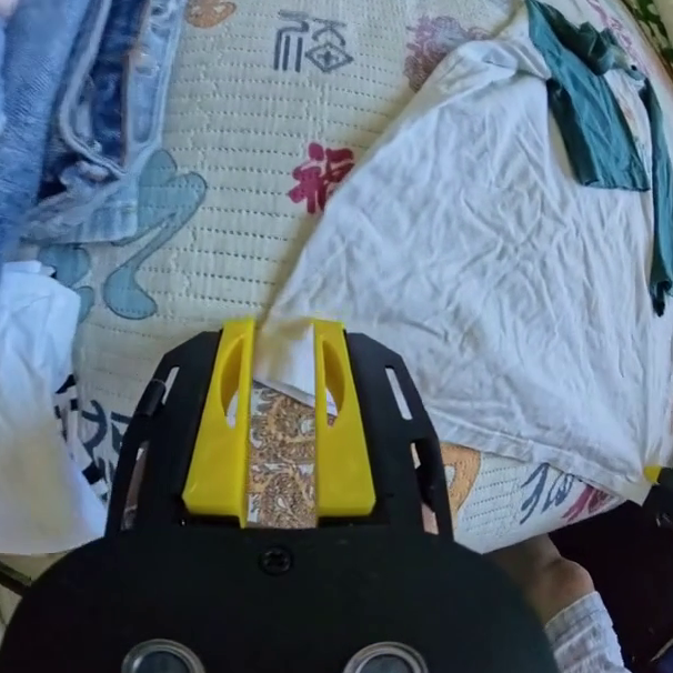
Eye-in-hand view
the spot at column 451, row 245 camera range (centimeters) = 18.7
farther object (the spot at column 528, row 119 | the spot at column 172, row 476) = spot at column 528, row 119
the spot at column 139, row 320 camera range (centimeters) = 15.2
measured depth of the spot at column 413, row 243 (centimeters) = 18.1
